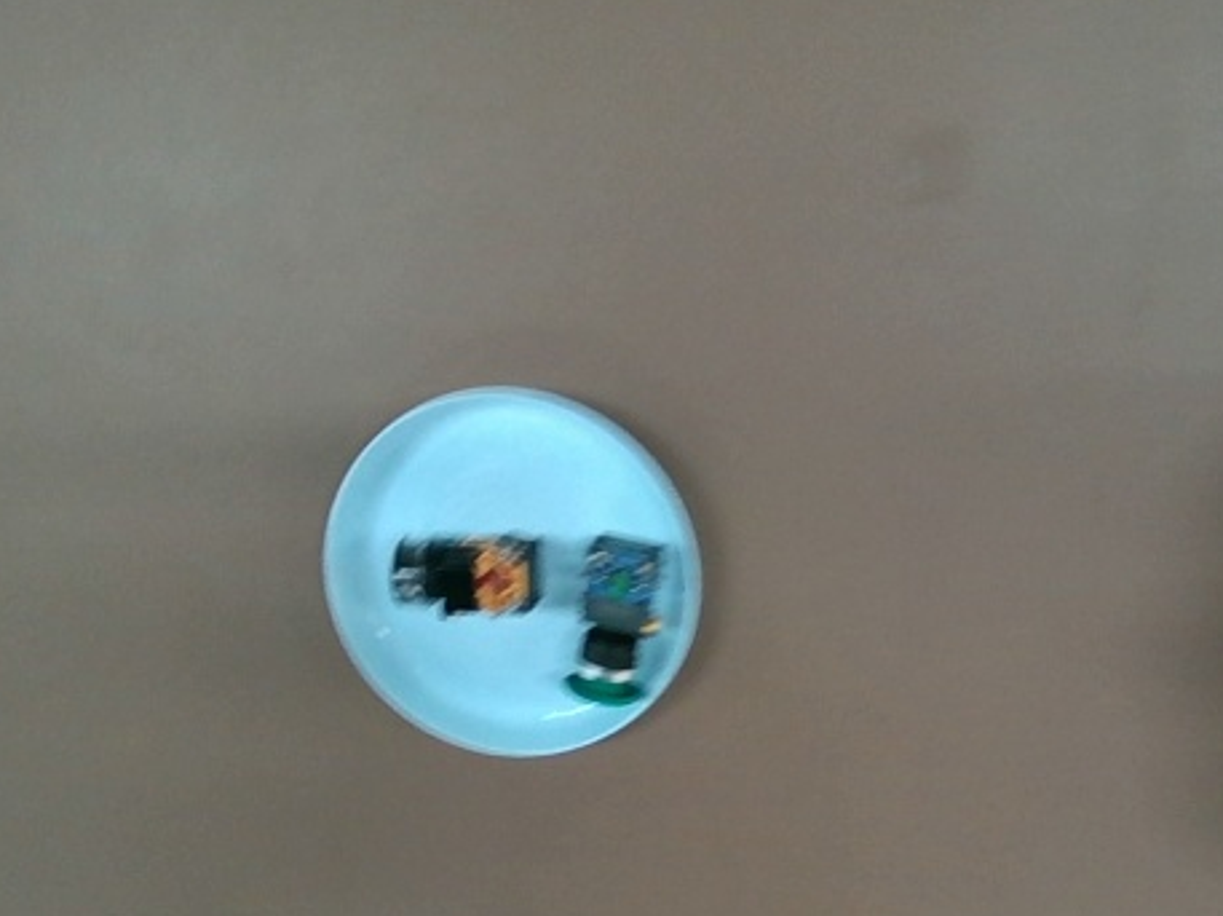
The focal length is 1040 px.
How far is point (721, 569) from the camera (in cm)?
50.9
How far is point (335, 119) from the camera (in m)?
0.470
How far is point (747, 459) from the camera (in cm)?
49.3
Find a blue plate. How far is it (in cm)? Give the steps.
Location: (485, 462)
Opposite edges: (325, 571), (699, 571)
Size in pixels = 699 − 325 = 374 px
Real size ≈ 18.7 cm
Depth = focal length × real size / size in pixels = 1040 × 18.7 / 374 = 52.0 cm
